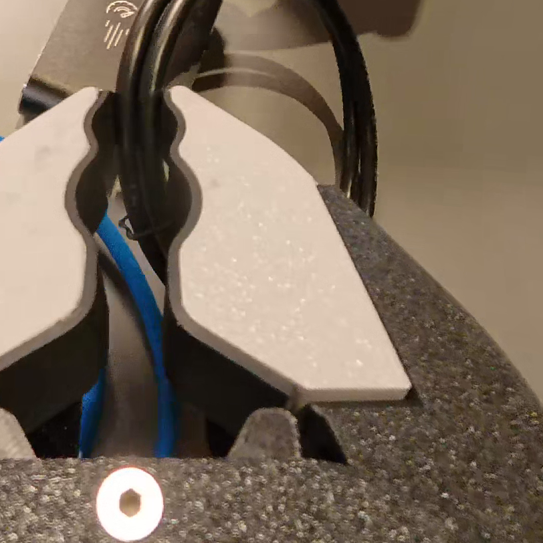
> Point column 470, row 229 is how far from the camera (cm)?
24 cm from the camera.
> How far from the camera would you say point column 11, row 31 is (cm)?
Close to 17 cm.
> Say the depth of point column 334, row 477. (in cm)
It's 6 cm away.
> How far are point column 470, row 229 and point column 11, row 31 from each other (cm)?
Around 19 cm.
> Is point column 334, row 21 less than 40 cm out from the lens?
yep
